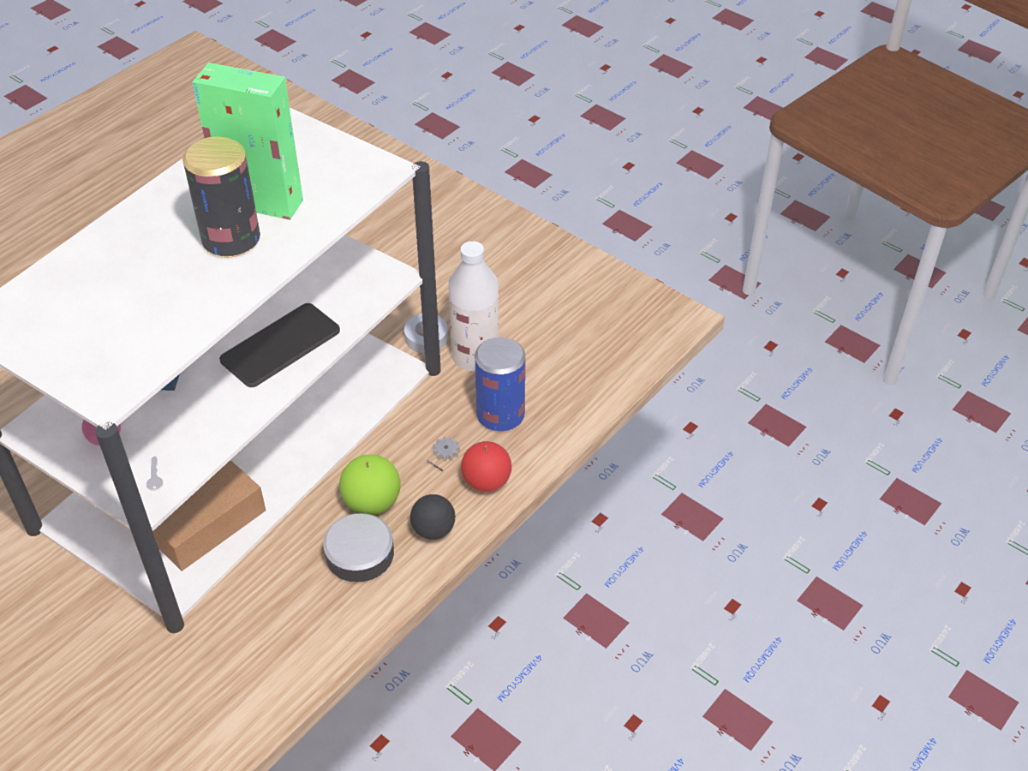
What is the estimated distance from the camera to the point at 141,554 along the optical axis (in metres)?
1.418

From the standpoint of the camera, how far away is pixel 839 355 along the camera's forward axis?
2.777 meters

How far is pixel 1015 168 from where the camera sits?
2.474 m

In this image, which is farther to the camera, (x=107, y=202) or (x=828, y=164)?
(x=828, y=164)

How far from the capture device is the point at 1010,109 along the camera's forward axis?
2.602m

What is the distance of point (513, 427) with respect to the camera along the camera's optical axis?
1.743 metres

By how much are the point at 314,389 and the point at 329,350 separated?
0.676ft

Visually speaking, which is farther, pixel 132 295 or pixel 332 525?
pixel 332 525

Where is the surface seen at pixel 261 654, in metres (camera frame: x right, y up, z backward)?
(-0.295, -0.314, -1.517)

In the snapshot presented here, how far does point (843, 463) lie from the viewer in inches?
101.37

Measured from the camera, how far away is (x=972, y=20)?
3.663m

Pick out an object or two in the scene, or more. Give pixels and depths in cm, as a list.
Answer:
- ball (433, 516): 158.8 cm
- bottle (472, 305): 172.8 cm

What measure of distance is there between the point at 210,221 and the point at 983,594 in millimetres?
1627

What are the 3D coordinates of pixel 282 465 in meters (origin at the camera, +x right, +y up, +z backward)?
(-0.304, -0.105, -1.699)

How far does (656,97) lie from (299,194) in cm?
207.9

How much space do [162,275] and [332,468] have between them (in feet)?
1.267

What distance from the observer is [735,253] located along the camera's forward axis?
2996 mm

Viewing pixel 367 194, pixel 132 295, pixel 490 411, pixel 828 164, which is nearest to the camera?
pixel 132 295
